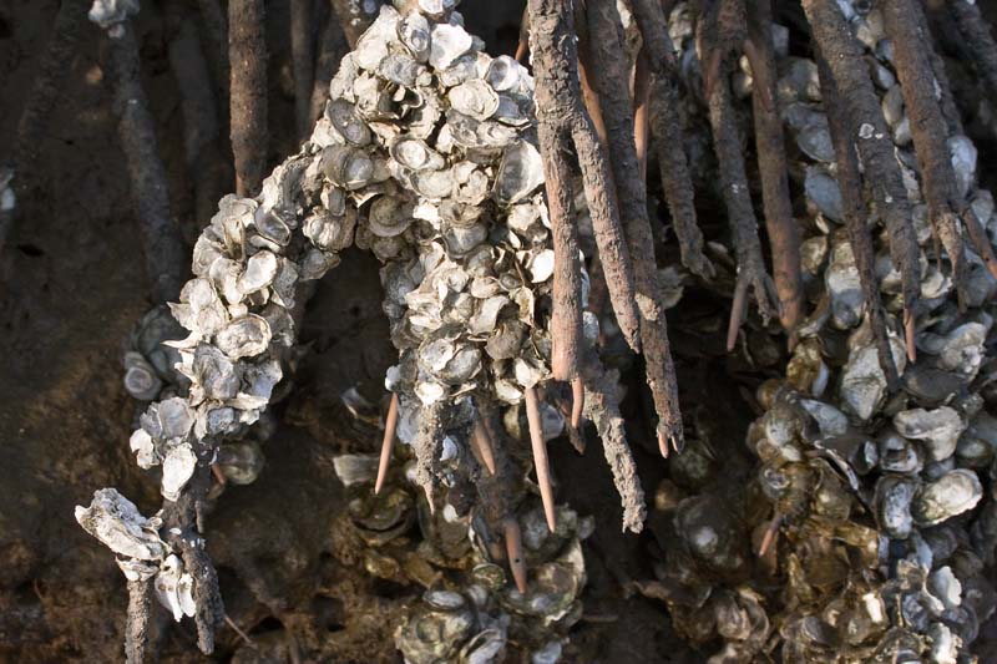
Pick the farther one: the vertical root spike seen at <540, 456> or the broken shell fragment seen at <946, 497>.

the broken shell fragment

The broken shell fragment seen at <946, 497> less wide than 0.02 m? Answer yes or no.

no

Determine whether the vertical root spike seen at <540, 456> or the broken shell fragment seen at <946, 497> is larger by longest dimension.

the vertical root spike

